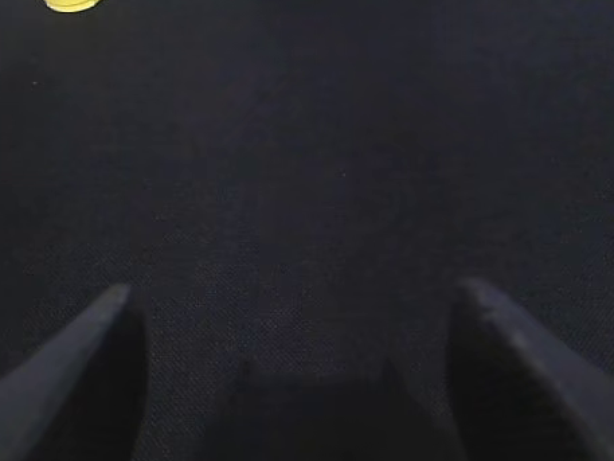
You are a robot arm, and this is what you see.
Let me know how far beyond the spot at pixel (x=288, y=442) the spot at pixel (x=375, y=194) sits along the viewing direction. Answer in mm.
=> 60 millimeters.
Tell me the distance between the camera and the spot at pixel (x=225, y=237). Answer in mm.
=> 279 millimeters.
Distance from camera: which is greater, the spot at pixel (x=355, y=363) or the spot at pixel (x=4, y=235)?
=> The spot at pixel (x=4, y=235).
